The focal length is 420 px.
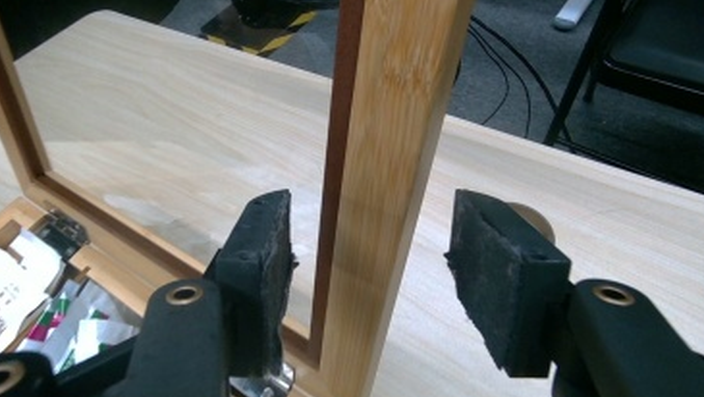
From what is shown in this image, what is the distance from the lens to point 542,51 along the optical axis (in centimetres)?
137.2

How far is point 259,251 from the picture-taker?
0.075 metres

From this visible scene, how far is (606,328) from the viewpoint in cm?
6.2

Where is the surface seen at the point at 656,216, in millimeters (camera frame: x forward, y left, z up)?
(280, -199, -12)

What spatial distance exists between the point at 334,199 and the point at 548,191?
0.777 ft

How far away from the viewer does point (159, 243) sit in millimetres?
190

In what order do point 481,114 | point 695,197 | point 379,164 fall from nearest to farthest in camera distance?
point 379,164 → point 695,197 → point 481,114

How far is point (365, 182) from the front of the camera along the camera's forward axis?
10.1 centimetres

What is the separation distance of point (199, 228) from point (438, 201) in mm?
175

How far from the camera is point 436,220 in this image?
0.957ft

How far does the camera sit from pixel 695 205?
283 millimetres

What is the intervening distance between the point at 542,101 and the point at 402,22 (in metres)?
1.307

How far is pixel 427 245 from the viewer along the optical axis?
0.281 m

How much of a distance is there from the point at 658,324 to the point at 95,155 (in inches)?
15.91

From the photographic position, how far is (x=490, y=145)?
0.327m

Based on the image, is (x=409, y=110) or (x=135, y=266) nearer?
(x=409, y=110)

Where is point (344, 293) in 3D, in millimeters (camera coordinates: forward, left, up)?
(124, 2, -28)

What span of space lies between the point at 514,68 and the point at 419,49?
140.2 cm

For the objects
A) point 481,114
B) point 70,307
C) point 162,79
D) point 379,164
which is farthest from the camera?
point 481,114

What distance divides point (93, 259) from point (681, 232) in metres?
0.346

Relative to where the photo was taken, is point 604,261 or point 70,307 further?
point 604,261

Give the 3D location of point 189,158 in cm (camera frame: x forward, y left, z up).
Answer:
(34.5, 13.6, 3.3)

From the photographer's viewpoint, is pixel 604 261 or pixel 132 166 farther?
pixel 132 166
